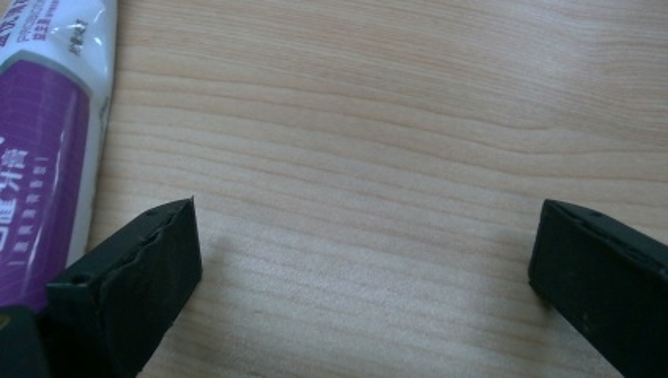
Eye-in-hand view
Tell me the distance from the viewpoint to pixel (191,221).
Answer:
8.0 cm
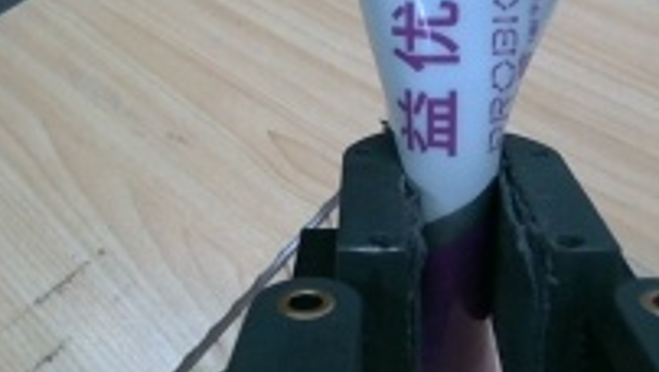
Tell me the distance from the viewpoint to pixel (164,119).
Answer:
30.7 cm
